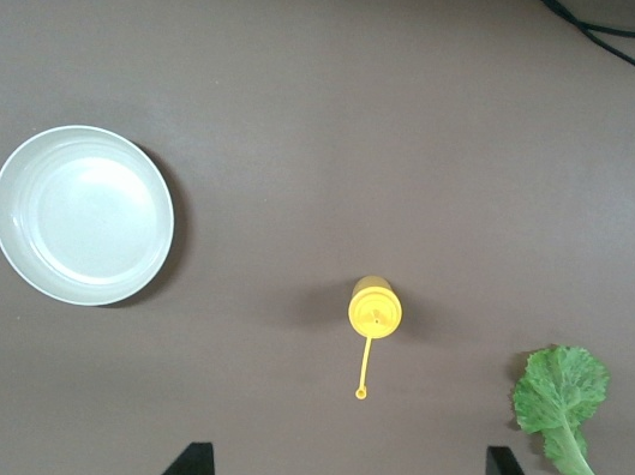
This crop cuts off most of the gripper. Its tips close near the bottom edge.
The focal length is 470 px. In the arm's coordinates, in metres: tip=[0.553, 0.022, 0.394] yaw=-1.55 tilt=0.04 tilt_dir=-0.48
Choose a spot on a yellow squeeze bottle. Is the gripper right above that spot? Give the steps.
Yellow squeeze bottle: at (375, 305)
Going straight down, the gripper lands at: (364, 332)
Gap right in the image ~ 0.010 m
Gap up in the image ~ 0.025 m
Image right, in the arm's axes = (cos(yaw), sin(yaw)) = (cos(-1.55), sin(-1.55)) = (0.021, -1.000)
Image up, in the arm's axes = (-sin(yaw), cos(yaw)) = (1.000, 0.021)
Move = gap right * image right + gap up * image up = 0.010 * (0.021, -1.000) + 0.025 * (1.000, 0.021) = (0.025, -0.009) m
New position = tip + move = (0.553, 0.022) + (0.025, -0.009) = (0.578, 0.013) m
Length of the move = sqrt(0.025**2 + (-0.009)**2) = 0.027 m
Lined up (within 0.02 m)? 0.027 >= 0.02, so no
